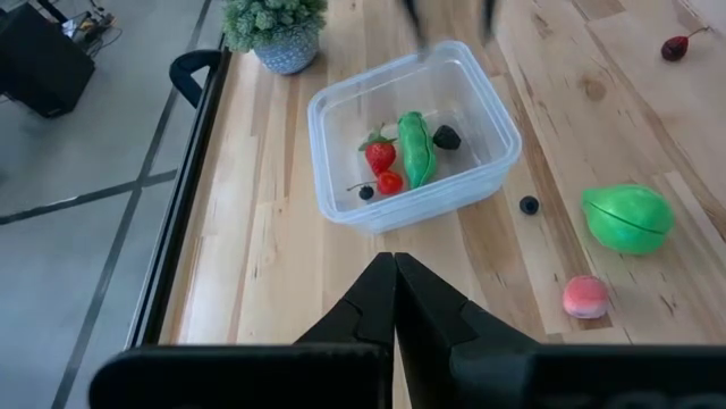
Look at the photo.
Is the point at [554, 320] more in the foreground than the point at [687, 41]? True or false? true
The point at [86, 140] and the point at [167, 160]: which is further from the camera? the point at [86, 140]
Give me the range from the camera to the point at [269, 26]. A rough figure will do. 0.44 metres
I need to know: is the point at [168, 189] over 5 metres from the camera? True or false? false
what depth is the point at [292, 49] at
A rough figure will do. 0.48 metres
